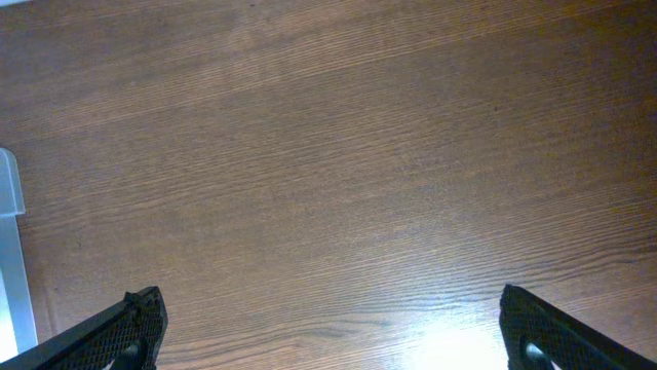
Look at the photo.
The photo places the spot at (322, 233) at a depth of 34.8 centimetres.
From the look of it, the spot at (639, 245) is 34.9 centimetres from the camera.
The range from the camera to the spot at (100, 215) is 34.7 centimetres.
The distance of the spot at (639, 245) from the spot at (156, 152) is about 52.0 centimetres.
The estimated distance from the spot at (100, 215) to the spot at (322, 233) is 23.5 centimetres.
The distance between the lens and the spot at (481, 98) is 35.6 centimetres.
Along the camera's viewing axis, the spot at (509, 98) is 35.6 centimetres out.
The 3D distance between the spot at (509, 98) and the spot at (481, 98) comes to 3.0 centimetres.
